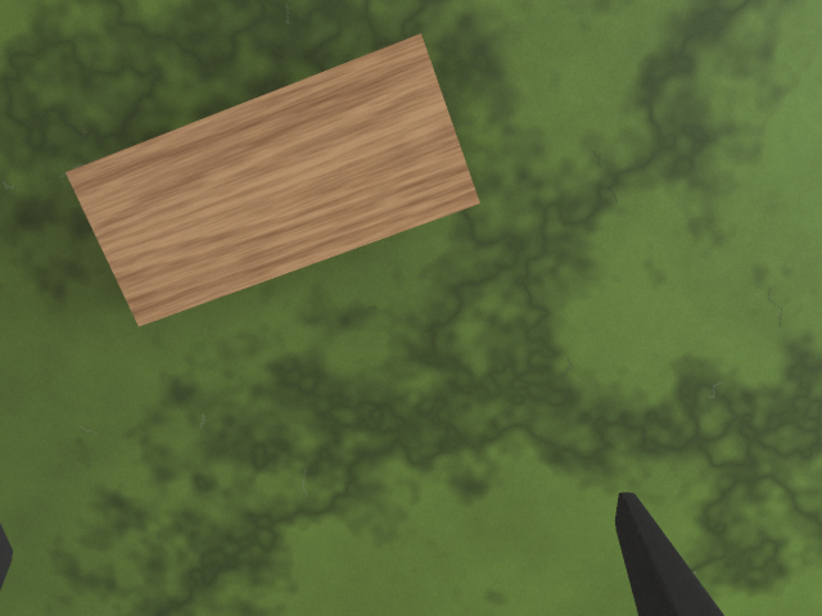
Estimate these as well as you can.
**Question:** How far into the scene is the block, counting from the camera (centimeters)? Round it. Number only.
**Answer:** 23

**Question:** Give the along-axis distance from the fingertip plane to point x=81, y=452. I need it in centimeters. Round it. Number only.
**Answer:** 13

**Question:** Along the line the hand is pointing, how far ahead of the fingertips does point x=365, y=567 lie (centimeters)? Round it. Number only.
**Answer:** 11

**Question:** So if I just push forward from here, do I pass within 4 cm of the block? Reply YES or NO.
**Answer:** YES

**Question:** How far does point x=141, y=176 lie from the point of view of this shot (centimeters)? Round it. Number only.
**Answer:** 23

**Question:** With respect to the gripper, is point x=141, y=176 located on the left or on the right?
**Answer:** left

